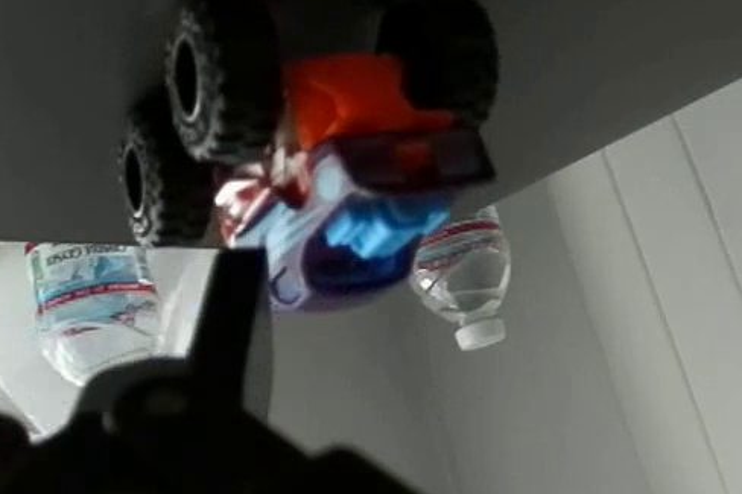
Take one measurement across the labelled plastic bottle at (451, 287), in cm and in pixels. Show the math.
Real size ≈ 5.2 cm
Edge pixels: (421, 298), (509, 269)
Size in the image = √((509 − 421)² + (298 − 269)²) = 93 px
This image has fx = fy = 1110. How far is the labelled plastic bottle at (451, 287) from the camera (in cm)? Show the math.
Depth = focal length × real size ÷ size in the image = 1110 × 5.2 ÷ 93 = 62.1 cm
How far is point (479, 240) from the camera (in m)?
0.610
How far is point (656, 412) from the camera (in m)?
1.118
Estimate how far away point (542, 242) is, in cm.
123.2
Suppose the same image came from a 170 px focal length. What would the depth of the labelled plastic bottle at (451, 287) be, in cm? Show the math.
Depth = focal length × real size ÷ size in the image = 170 × 5.2 ÷ 93 = 9.5 cm
